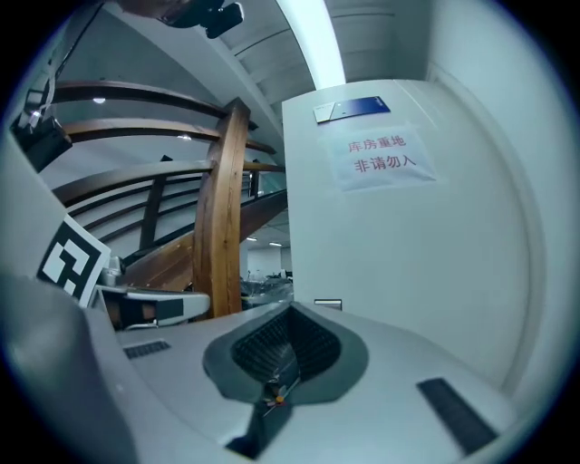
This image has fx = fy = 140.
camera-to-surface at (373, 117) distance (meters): 0.339
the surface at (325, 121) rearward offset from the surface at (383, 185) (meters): 0.099
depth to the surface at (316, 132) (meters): 0.411
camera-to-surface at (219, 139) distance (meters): 0.590
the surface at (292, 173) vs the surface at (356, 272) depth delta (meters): 0.118
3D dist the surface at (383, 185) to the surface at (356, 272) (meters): 0.234
